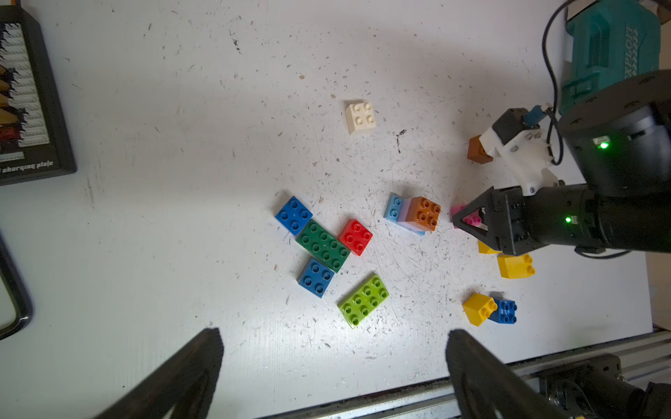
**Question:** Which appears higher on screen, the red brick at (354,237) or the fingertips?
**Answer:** the red brick at (354,237)

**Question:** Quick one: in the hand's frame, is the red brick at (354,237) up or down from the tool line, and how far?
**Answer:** 7.0 cm down

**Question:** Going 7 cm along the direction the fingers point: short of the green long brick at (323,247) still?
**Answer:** yes

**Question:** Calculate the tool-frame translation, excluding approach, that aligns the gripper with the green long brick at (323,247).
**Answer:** 1.3 cm left / 7.7 cm down

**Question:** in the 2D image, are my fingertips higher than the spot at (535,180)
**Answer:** no

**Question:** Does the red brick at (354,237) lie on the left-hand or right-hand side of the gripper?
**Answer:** right

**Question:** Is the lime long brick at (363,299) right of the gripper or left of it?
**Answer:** right

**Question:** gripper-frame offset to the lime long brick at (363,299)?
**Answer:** 3.6 cm right / 13.8 cm down / 15.2 cm forward

